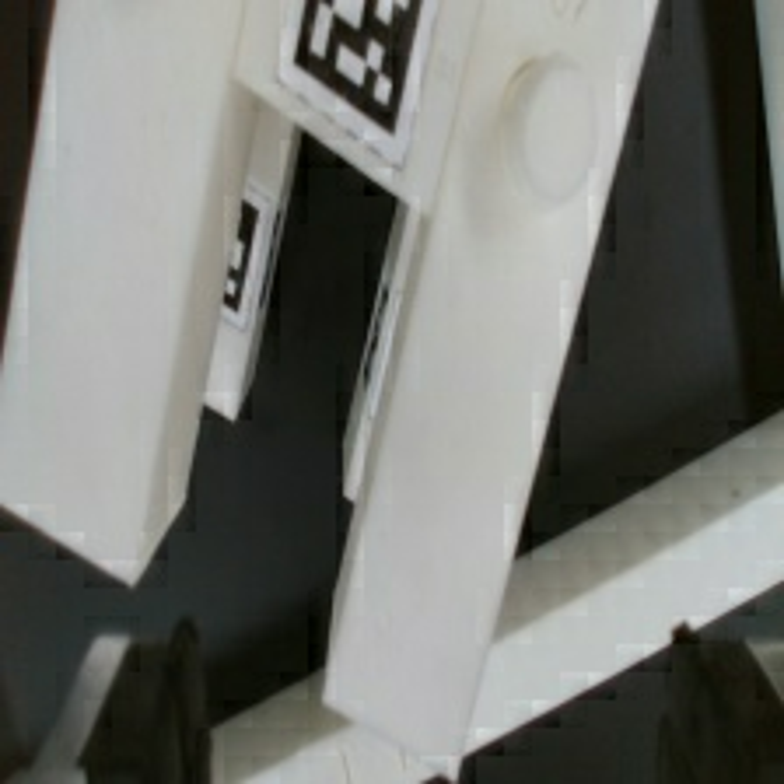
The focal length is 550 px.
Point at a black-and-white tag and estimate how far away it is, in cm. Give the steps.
Pixel: (362, 64)
Opposite edges: (280, 58), (418, 83)
Size in the image = sqrt((418 - 280)^2 + (83 - 58)^2) = 140 px
Real size ≈ 2.5 cm
Depth = focal length * real size / size in the image = 550 * 2.5 / 140 = 9.8 cm
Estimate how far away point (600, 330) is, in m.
0.209
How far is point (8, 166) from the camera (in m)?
0.197
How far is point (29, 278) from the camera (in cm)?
10.3
